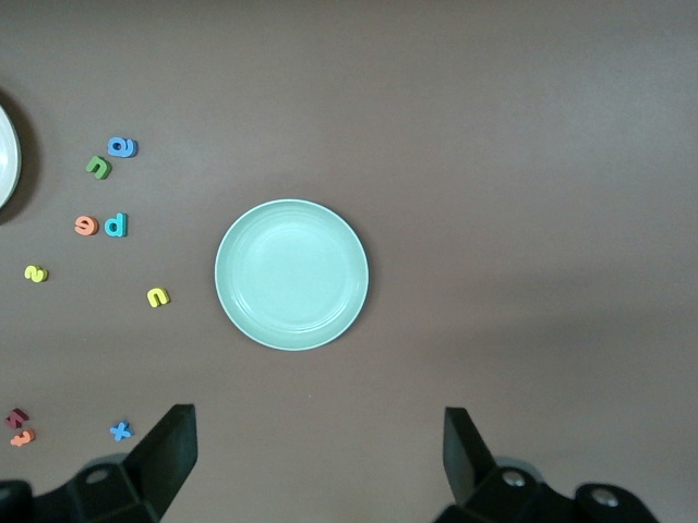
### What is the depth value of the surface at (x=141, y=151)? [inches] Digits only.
21.7

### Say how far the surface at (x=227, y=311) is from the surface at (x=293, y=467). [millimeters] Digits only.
256

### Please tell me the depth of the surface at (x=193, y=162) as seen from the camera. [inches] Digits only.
21.7

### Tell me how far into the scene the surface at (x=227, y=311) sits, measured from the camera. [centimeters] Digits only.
55.2

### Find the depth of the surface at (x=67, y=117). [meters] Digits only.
0.546

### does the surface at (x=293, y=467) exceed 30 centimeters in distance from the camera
yes

